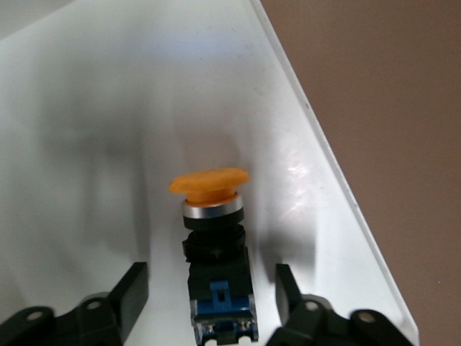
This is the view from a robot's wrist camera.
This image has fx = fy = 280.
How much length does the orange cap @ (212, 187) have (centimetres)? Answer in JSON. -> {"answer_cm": 3.3}
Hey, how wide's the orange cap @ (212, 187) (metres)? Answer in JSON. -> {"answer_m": 0.018}
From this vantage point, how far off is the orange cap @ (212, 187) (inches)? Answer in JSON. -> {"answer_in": 5.0}
